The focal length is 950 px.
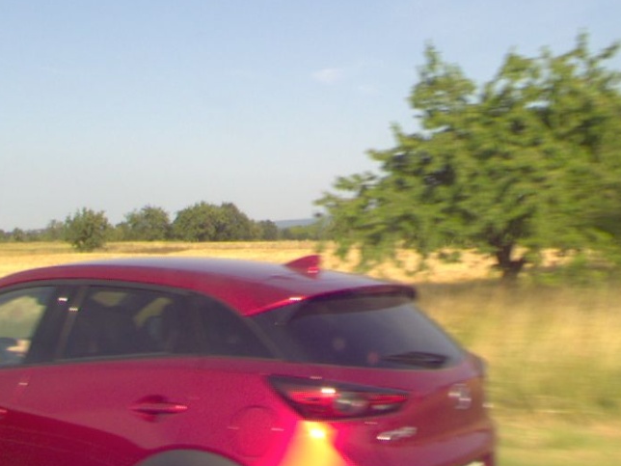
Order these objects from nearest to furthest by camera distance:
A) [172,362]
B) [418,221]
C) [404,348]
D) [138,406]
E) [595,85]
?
[404,348] → [138,406] → [172,362] → [595,85] → [418,221]

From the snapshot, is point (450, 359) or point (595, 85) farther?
point (595, 85)

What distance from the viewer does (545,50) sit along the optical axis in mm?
18730

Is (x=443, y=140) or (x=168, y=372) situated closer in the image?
(x=168, y=372)

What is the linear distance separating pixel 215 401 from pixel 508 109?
16.9 m

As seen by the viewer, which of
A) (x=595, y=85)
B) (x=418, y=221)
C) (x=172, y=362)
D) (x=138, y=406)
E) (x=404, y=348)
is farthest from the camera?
(x=418, y=221)

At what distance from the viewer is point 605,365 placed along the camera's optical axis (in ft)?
31.1

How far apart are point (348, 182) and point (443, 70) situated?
309cm

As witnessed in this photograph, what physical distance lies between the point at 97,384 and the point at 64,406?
173 mm

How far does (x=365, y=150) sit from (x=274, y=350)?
15.9 meters

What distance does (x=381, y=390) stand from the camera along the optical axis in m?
3.24

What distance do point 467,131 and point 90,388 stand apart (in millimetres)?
15823

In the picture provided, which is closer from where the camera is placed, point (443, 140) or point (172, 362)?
point (172, 362)

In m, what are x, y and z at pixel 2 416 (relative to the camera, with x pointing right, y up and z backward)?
(-1.31, -0.75, -4.00)

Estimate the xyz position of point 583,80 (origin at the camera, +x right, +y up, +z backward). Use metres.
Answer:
(5.25, 2.80, -18.27)

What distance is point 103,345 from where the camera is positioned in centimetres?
464

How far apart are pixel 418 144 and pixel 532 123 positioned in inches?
105

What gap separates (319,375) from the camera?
332 centimetres

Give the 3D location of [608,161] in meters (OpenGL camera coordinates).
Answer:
(5.54, 1.27, -17.65)

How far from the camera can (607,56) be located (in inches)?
712

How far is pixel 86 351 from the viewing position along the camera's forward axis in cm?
449

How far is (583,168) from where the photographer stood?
17.3 m

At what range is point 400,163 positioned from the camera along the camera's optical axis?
20134 millimetres
